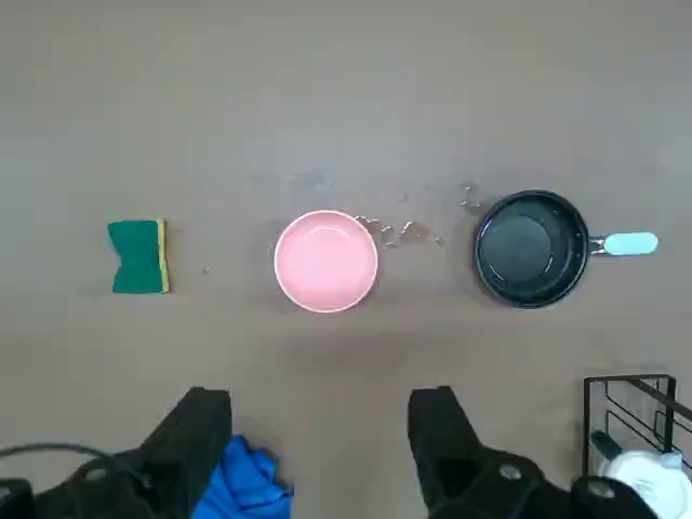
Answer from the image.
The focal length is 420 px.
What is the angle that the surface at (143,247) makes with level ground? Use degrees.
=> 2
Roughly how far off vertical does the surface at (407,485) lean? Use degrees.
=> 90
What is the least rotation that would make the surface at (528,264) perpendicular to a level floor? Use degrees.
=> 89
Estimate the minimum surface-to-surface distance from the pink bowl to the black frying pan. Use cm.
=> 14
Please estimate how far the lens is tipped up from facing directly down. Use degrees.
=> 6
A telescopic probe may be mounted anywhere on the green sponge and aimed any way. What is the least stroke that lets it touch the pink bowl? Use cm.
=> 16
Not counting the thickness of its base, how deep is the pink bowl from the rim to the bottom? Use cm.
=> 3
